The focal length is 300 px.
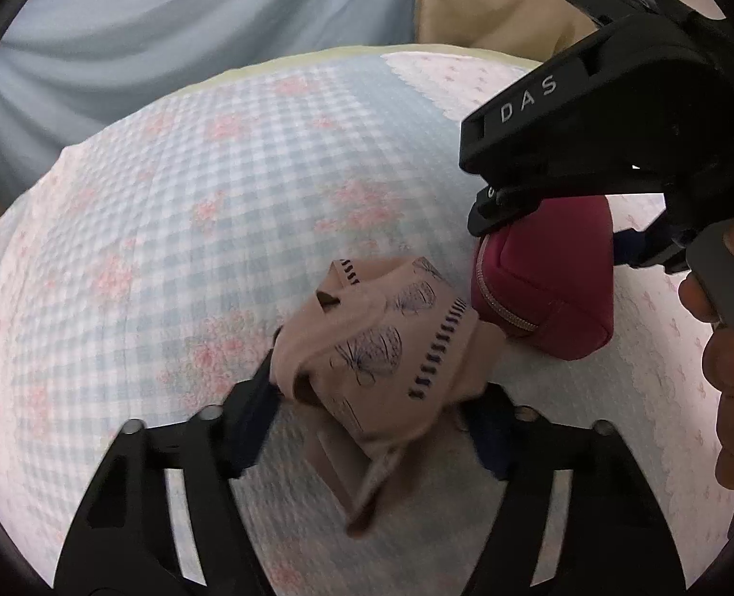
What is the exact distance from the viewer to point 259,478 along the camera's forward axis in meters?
0.094

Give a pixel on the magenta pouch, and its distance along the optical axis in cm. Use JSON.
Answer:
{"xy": [546, 288], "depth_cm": 9.7}

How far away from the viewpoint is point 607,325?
0.301 ft

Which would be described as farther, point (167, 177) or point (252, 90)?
point (252, 90)

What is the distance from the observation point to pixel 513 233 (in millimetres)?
104

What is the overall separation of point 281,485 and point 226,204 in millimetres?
159

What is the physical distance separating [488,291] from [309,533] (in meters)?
0.120

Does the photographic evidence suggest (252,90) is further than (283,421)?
Yes

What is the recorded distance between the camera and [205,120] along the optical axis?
0.222 meters

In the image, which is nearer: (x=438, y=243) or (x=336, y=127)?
(x=438, y=243)

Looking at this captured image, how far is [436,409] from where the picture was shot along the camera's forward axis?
7.5cm

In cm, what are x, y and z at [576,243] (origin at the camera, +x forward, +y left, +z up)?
(10.5, -9.4, 2.4)

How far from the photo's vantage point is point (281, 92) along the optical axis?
9.50 inches

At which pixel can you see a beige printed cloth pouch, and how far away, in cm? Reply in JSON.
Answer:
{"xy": [379, 350], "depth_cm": 8.0}

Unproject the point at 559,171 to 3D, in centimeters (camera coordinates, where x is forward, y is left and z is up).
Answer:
(6.4, -5.4, 3.5)

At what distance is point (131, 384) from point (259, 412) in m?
0.090

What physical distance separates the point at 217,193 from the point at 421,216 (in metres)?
0.134

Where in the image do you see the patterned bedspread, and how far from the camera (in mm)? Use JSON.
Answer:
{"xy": [177, 226], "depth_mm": 156}

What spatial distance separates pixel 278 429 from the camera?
0.348 ft

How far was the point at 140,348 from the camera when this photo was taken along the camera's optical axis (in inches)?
4.63

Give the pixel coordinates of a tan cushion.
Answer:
(489, 16)
